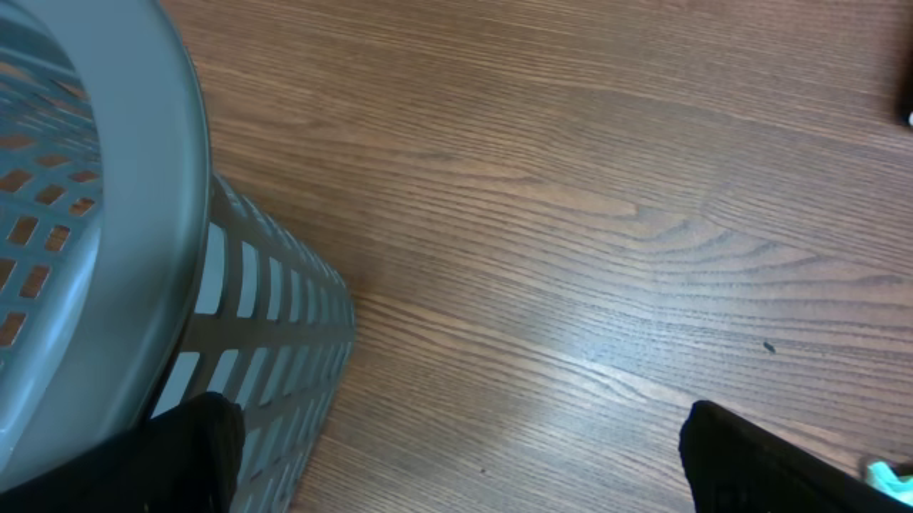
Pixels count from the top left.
In this picture, the grey basket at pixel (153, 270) is left of the gripper or right? Return JSON.
Answer: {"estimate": "left"}
